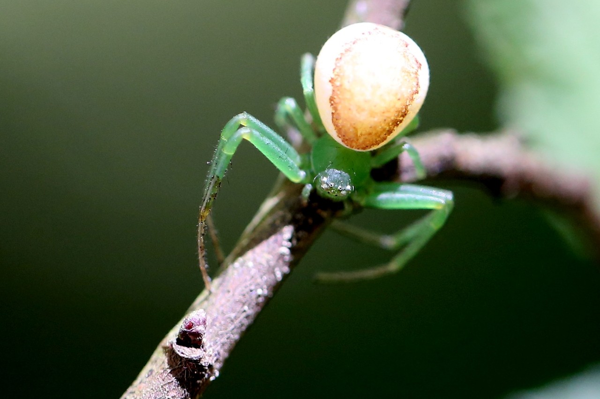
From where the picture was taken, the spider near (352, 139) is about 42 mm away.
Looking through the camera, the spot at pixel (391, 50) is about 40 mm away.
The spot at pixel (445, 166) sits 47 mm from the camera.
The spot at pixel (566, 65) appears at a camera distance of 55 mm.
